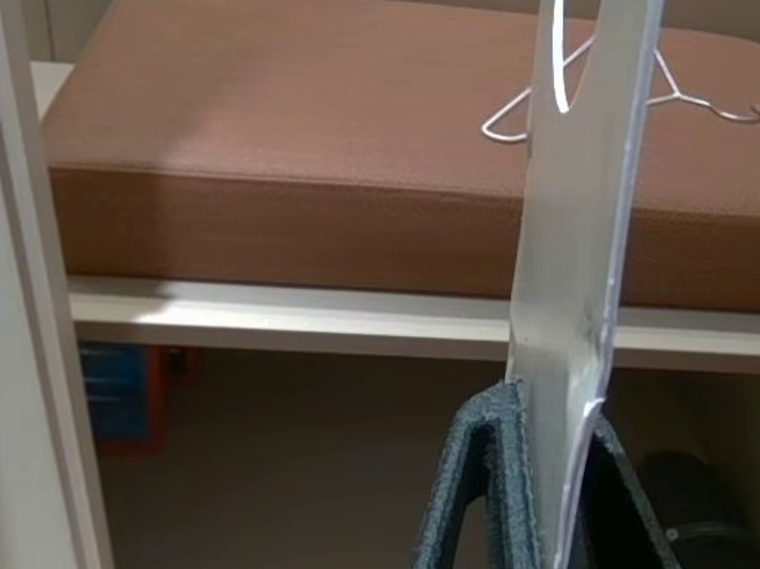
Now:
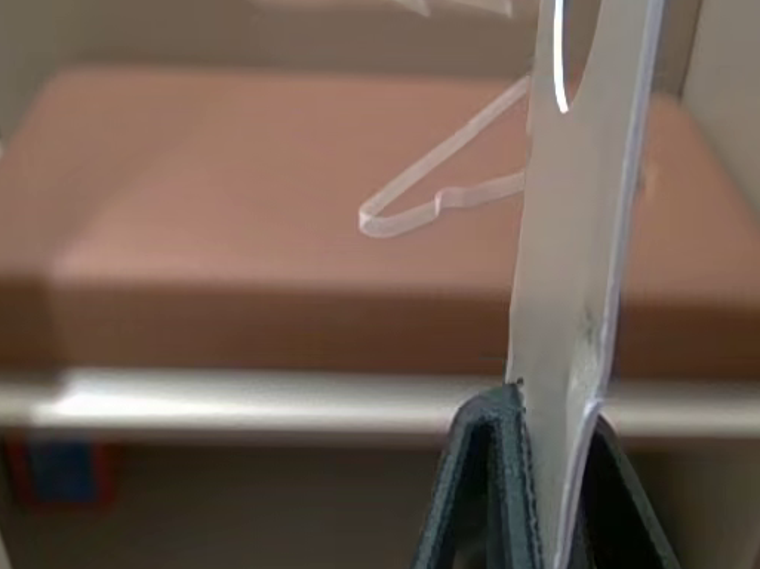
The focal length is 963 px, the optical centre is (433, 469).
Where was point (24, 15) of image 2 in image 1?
out of view
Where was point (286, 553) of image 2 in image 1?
[349, 504]
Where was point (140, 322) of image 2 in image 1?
[254, 230]
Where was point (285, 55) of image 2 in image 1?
out of view
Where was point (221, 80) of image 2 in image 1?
[303, 2]
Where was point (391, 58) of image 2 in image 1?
out of view
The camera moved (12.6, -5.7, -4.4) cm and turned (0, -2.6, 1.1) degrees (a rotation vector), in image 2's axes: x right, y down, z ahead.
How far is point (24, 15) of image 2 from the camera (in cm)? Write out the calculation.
Same point in image 1: out of view, so can't triangulate
Estimated depth ≈ 100.7 cm
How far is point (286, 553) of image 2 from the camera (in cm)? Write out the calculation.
Same point in image 1: (349, 504)
Lens distortion: small
With the camera's turn undone = (349, 504) rotated by (0, 2.6, -1.1) degrees = (394, 505)
Shift in x = 394 - 286 = 108 px
Pixels from centre = 394 - 433 = -39 px
Depth = (focal length * move right - pixels from centre * move ahead) / shift = (963 * 12.6 - (-39) * (-4.4)) / 108 = (12133.8 - 171.6) / 108 = 11962.2 / 108 = 110.8 cm
